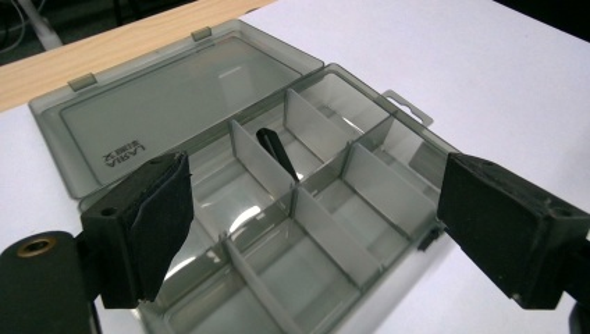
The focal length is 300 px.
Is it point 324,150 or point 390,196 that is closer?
point 390,196

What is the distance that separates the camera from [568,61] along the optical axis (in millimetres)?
328

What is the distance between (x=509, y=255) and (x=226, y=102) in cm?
22.4

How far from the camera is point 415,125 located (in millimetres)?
205

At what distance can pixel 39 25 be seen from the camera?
117.8 cm

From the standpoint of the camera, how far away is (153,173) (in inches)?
3.27

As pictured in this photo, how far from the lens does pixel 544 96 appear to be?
0.959ft

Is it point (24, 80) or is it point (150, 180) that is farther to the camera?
point (24, 80)

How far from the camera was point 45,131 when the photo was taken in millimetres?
215

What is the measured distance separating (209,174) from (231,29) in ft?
0.563

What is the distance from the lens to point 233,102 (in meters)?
0.253

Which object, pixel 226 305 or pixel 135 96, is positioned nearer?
pixel 226 305

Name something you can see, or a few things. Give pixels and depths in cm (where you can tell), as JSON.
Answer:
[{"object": "box", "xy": [327, 209]}, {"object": "lid", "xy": [174, 89], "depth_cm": 25.6}]

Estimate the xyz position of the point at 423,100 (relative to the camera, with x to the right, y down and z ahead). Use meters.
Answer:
(0.118, -0.061, 0.277)

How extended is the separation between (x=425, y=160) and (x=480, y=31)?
24.3 centimetres

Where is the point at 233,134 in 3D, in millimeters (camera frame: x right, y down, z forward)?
(-41, -22, 200)

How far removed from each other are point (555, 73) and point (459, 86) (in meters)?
0.118

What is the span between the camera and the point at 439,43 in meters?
0.331
